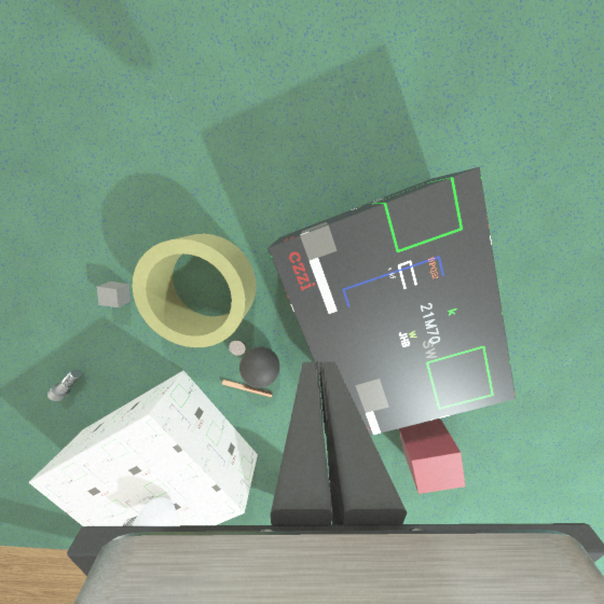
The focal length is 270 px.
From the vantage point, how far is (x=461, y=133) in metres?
0.231

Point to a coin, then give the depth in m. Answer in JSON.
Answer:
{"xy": [237, 347], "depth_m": 0.306}

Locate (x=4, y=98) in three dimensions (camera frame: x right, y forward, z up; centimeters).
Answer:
(-25.9, 23.7, 17.7)

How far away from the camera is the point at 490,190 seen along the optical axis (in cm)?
24.5

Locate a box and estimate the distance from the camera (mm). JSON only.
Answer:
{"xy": [405, 302], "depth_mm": 203}

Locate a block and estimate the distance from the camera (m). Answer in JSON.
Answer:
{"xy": [431, 456], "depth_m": 0.284}

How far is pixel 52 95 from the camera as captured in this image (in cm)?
23.5

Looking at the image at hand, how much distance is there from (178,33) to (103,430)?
37.9 centimetres

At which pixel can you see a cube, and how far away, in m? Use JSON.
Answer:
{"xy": [113, 293], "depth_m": 0.272}

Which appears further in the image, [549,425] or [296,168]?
[549,425]

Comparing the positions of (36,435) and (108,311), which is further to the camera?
(36,435)

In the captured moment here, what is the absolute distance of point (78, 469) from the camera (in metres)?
0.279

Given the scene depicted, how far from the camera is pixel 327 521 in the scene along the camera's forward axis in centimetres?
7.0

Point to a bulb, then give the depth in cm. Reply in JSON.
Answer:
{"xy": [154, 513], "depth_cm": 26.2}

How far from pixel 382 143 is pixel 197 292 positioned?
0.743 feet

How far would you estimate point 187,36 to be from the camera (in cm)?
21.7

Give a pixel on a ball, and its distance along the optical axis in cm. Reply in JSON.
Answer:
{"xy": [259, 367], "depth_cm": 27.0}

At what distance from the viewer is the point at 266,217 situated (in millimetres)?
260

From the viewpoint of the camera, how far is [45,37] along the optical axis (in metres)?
0.222

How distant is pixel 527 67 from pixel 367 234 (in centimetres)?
19.4

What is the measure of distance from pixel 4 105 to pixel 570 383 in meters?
0.623

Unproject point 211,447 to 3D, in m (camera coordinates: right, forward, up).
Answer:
(-0.098, 0.298, -0.159)

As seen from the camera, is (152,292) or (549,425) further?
(549,425)
